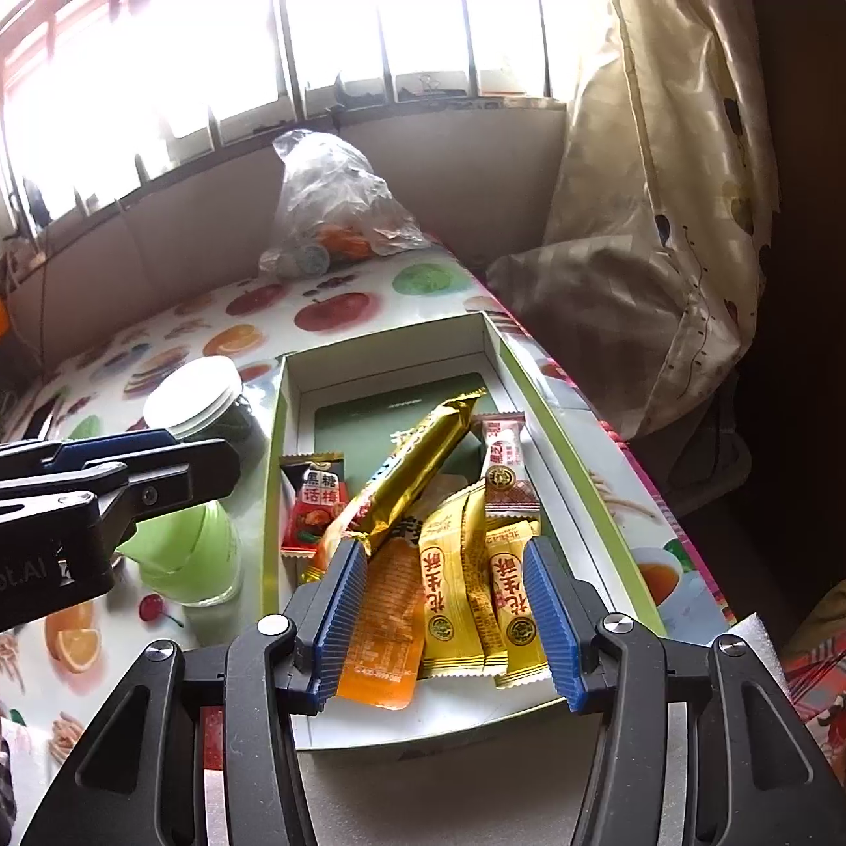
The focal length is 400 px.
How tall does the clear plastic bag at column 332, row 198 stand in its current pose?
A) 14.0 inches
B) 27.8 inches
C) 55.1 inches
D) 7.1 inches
D) 7.1 inches
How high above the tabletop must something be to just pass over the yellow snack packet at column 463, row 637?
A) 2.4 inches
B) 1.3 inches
B) 1.3 inches
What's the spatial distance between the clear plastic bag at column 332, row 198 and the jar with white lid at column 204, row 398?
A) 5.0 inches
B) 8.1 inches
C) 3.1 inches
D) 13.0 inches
D) 13.0 inches
